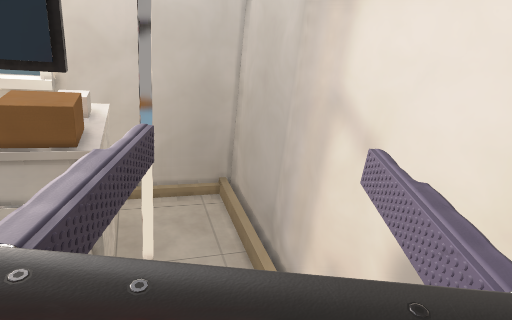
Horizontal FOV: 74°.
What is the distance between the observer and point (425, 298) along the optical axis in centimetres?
7.5

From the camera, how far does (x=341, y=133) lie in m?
1.270

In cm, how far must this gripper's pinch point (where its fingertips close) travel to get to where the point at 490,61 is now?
75.6

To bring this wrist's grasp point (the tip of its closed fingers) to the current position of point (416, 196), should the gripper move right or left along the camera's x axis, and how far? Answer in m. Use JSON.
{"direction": "right", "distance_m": 0.068}

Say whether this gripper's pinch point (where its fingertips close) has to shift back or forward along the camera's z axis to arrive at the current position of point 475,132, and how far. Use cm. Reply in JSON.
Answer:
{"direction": "forward", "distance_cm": 56.1}

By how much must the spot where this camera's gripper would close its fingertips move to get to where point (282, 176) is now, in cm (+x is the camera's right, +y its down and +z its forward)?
(13.7, 9.0, 158.6)

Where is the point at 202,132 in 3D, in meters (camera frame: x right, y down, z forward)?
(-0.402, -0.207, 2.554)

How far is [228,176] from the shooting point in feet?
9.104

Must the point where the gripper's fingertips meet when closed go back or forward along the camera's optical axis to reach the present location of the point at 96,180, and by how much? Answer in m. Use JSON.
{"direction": "back", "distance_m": 0.077}

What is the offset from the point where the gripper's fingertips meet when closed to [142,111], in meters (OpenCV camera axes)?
(-0.279, -0.115, 0.619)

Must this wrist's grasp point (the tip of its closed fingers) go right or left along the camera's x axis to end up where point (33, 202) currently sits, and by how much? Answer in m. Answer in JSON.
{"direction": "left", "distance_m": 0.076}

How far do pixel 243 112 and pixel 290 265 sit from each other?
44.84 inches

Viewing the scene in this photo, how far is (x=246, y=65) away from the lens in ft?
7.605

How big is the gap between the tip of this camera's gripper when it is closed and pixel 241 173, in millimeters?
2291

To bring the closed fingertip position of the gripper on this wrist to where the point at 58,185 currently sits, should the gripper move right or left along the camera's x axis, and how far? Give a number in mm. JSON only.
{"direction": "left", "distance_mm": 74}

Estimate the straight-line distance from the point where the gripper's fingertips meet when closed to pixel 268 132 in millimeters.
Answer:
1767

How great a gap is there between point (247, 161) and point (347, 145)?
1.185 meters

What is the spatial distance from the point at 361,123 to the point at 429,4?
40.3cm

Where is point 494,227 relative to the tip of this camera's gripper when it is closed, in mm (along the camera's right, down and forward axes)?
(512, 149, 525)

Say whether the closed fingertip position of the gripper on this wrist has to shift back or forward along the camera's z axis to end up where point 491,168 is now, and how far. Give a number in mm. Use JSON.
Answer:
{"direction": "forward", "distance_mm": 528}
